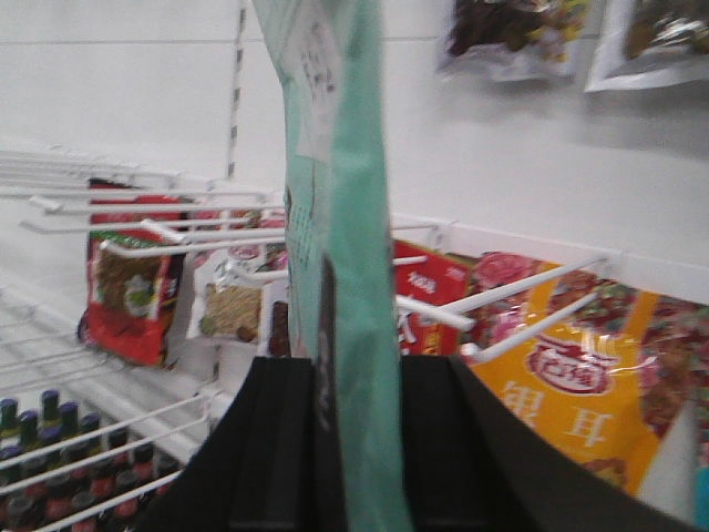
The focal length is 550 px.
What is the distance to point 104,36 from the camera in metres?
0.869

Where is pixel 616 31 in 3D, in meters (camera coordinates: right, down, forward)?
(0.207, -0.173, 0.432)

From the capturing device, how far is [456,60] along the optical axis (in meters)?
0.502

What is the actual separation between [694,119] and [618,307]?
0.164 meters

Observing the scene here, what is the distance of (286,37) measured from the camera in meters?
0.128

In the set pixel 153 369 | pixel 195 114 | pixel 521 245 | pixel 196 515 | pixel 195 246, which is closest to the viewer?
pixel 196 515

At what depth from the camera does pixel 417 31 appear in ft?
1.880

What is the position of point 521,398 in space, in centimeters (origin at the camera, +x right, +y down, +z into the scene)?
(14.4, 12.5, 47.1)

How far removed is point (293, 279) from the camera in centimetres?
15.3

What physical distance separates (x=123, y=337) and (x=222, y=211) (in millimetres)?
241

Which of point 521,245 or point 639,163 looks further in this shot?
point 521,245

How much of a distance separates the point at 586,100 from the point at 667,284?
0.173 meters

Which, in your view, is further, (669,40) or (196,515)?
(669,40)

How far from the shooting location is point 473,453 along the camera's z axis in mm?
89

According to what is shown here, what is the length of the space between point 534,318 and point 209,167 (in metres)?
0.490

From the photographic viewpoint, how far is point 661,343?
45.7 centimetres

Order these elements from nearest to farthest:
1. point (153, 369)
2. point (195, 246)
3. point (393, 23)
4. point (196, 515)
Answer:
point (196, 515), point (195, 246), point (393, 23), point (153, 369)

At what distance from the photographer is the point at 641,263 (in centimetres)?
46.6

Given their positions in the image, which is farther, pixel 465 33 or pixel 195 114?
pixel 195 114

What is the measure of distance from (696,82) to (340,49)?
453 millimetres

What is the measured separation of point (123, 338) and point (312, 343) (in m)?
0.720

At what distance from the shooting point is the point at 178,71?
0.781 meters

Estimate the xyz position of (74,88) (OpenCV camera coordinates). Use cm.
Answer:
(-46.3, -27.5, 92.4)
